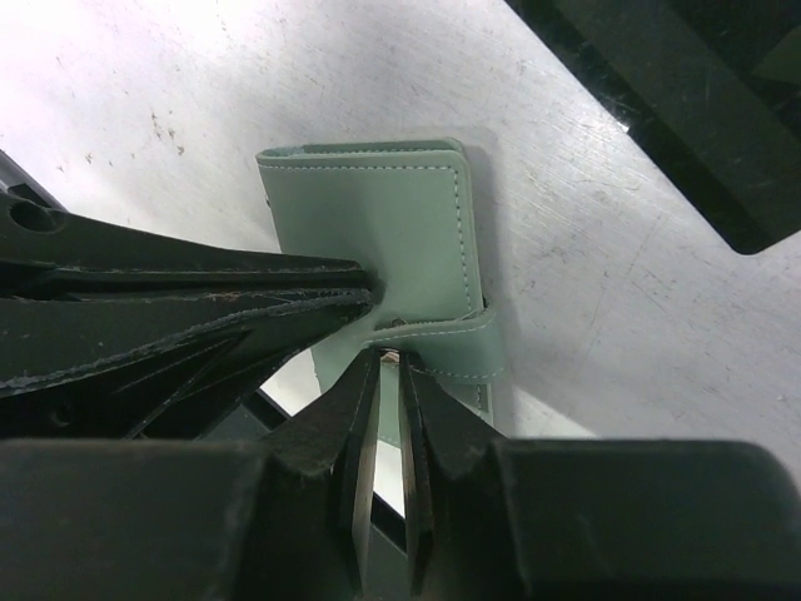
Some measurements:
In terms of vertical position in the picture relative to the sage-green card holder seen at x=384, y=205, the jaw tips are further down.
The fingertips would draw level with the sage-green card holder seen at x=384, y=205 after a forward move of 0.023m.
